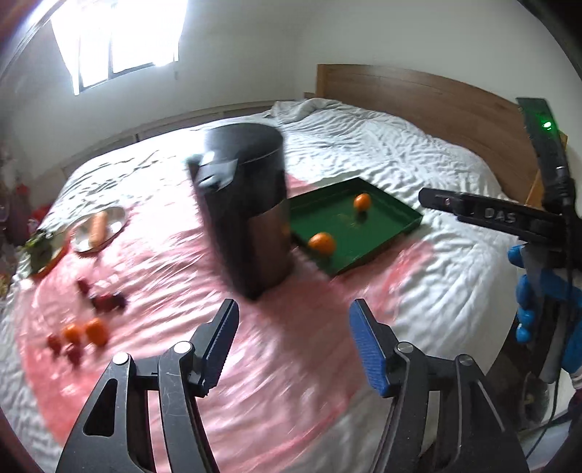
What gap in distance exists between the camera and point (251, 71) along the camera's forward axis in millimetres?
1603

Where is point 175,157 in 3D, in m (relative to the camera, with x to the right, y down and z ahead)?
(-0.487, -0.368, 0.795)

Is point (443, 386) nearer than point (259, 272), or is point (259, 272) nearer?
point (443, 386)

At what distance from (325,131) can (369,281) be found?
958 millimetres

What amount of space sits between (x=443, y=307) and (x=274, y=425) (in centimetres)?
29.3

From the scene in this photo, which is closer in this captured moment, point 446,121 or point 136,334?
point 136,334

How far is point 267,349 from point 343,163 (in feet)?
2.12

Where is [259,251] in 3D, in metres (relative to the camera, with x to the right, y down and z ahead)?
(-0.044, 0.009, 0.300)

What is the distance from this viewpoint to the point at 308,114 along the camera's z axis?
3.957ft

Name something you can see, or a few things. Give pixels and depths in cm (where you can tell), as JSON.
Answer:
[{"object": "wooden headboard", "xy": [418, 95], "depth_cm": 92.5}, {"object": "green tray", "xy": [395, 233]}, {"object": "carrot", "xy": [98, 227]}, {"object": "silver plate", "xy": [116, 218], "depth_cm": 49.7}, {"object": "tall dark cylindrical bin", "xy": [248, 207], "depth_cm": 24.4}]

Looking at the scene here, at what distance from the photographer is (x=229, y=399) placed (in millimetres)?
197

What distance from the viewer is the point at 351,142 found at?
0.92 meters

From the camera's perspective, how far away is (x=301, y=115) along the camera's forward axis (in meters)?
1.20

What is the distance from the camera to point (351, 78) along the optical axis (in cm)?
126.5

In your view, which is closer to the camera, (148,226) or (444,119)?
(148,226)

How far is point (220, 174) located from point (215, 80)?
6.657 feet

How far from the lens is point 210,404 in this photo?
0.624 feet

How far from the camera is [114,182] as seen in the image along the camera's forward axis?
2.181ft
